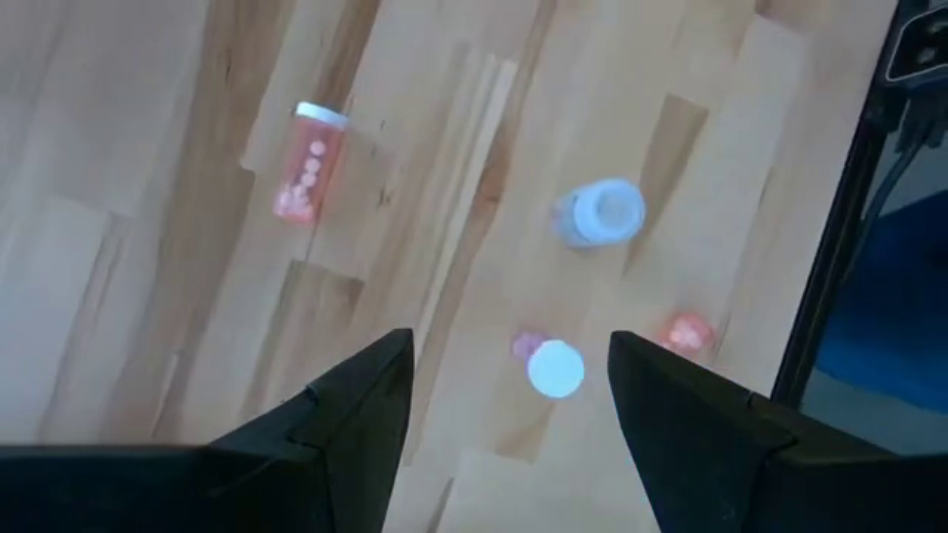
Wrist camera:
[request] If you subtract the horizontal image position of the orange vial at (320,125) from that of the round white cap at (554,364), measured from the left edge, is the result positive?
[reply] Yes.
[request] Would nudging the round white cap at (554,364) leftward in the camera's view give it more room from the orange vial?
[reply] No.
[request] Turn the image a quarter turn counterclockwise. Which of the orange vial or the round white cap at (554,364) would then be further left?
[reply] The orange vial.
